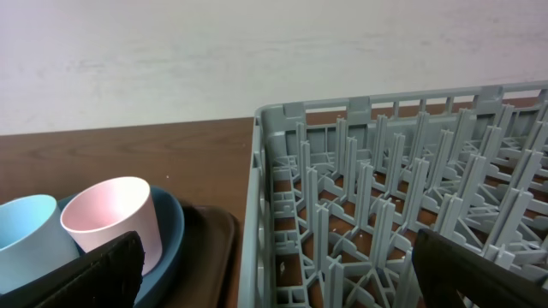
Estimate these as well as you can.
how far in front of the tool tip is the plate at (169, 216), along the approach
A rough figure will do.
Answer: 0.18 metres.
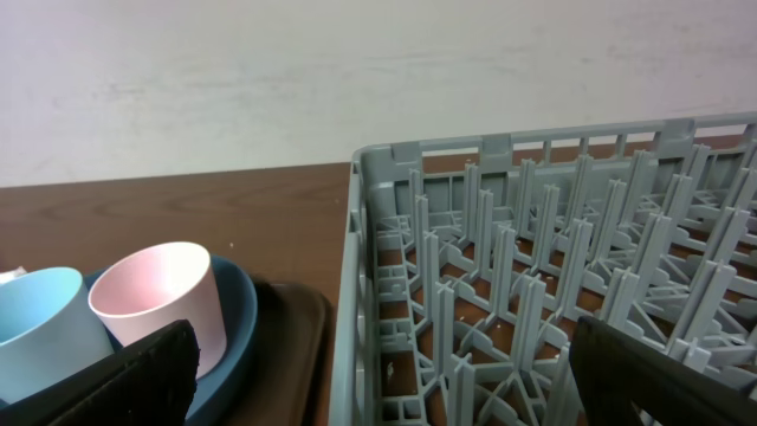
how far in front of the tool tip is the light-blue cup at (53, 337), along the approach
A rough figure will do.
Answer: 0.10 metres.
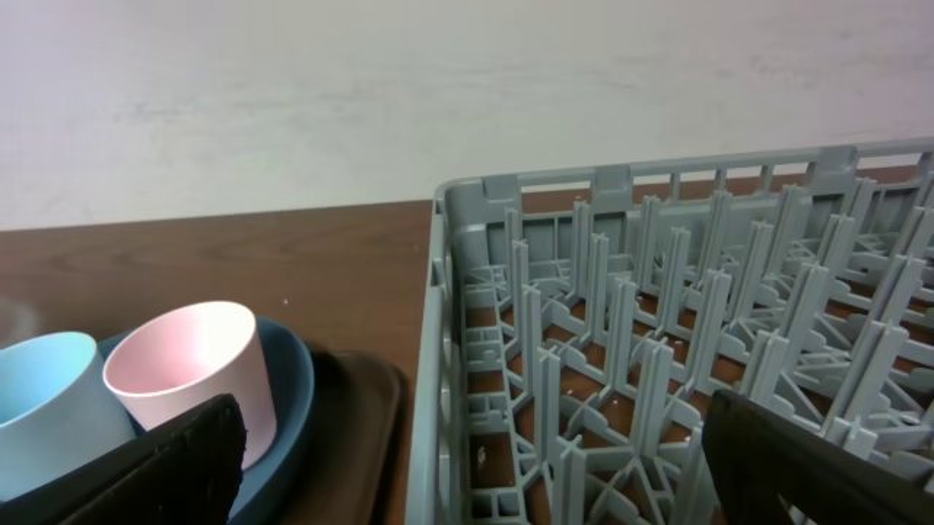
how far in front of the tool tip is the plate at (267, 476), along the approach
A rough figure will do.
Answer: 0.09 metres.
